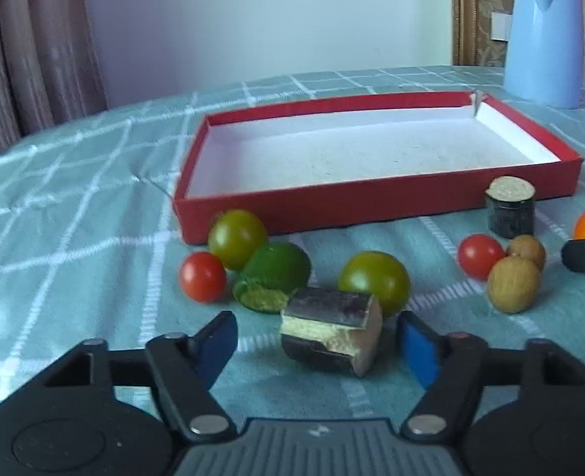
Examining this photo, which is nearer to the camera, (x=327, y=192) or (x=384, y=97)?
(x=327, y=192)

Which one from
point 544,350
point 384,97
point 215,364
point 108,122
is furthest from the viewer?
point 108,122

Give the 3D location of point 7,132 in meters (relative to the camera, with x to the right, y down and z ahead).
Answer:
(-0.737, -0.260, 0.712)

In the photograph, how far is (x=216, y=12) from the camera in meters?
1.014

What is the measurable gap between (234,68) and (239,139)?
880 mm

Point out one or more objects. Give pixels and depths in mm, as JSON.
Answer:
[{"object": "green tomato", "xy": [374, 282], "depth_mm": 162}, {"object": "red cherry tomato", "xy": [202, 276], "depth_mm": 187}]

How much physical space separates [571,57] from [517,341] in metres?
0.547

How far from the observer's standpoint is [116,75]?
1140 millimetres

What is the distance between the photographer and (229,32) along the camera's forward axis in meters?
1.054

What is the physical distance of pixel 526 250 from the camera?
172mm

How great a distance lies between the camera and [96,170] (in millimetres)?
367

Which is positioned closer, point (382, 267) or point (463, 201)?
point (382, 267)

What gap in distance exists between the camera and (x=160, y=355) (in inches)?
3.50

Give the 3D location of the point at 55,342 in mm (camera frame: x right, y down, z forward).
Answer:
(-135, 59, 173)

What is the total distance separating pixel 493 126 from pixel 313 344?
0.347m

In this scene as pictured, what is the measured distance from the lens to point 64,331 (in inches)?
7.07

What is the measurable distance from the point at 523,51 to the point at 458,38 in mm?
526

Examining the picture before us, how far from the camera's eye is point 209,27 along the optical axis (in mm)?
1045
